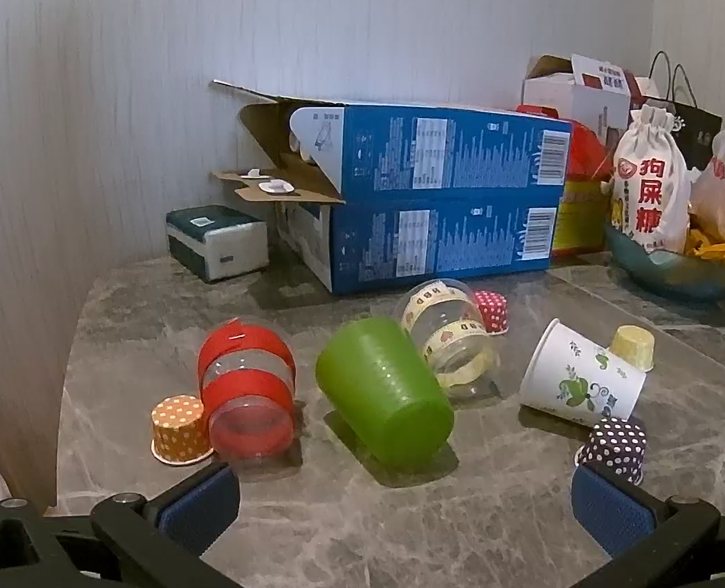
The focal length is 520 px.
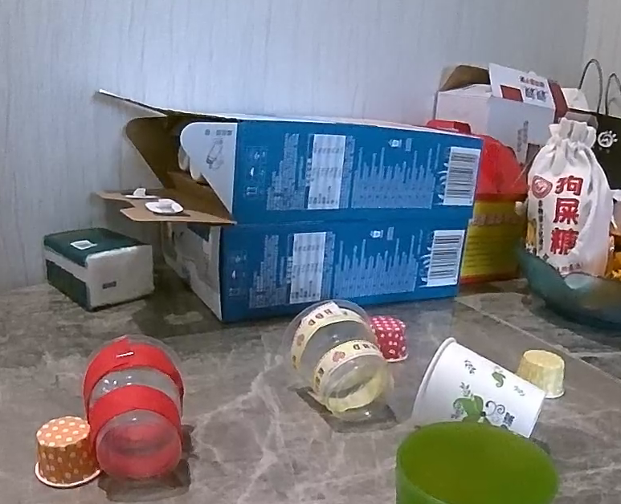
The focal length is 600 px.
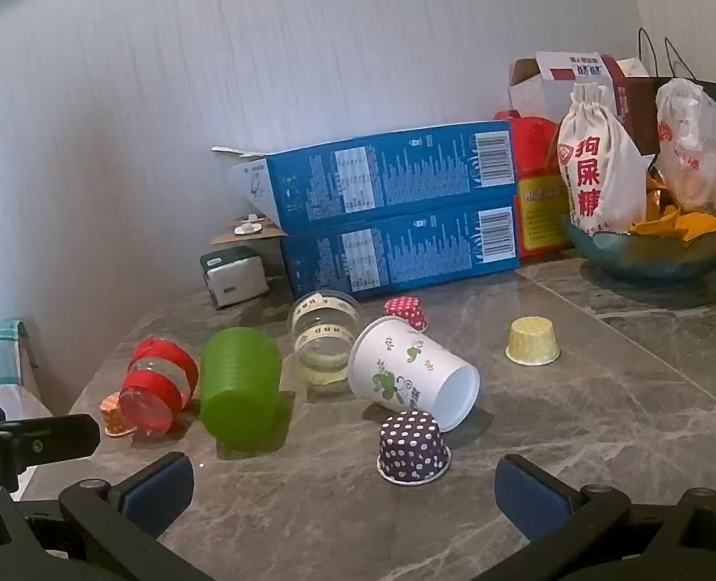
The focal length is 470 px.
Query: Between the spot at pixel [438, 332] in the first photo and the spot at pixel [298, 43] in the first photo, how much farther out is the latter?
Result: 308 millimeters
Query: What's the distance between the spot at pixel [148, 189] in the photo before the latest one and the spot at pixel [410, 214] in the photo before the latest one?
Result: 319 millimeters
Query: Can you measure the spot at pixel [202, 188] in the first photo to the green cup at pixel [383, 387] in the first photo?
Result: 514 millimeters
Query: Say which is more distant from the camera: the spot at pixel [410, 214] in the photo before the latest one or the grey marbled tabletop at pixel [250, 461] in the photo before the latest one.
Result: The spot at pixel [410, 214] in the photo before the latest one
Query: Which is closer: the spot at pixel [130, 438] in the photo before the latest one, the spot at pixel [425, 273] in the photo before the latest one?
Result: The spot at pixel [130, 438] in the photo before the latest one
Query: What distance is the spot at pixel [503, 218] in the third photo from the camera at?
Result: 608 millimeters
